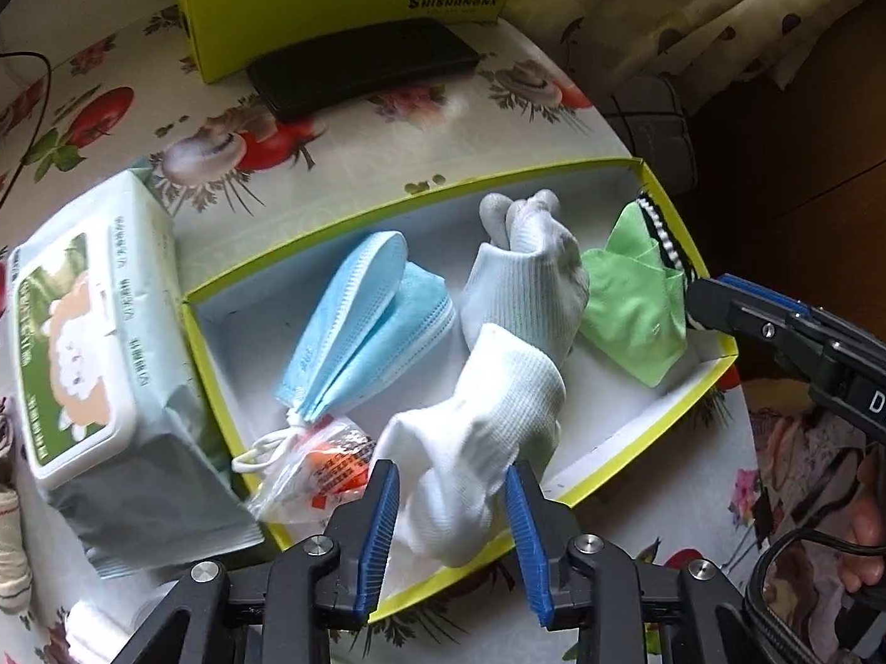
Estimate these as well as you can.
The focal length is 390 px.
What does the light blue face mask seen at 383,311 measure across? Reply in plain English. Maybe 0.046 m.
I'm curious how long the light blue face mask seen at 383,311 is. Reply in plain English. Estimated 0.082 m.
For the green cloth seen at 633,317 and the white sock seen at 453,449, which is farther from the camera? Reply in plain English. The green cloth is deeper.
